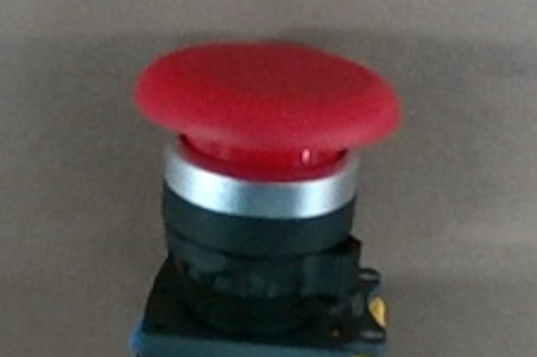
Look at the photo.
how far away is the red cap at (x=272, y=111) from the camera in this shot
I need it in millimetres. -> 134 mm.
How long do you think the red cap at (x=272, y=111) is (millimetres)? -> 38 mm.
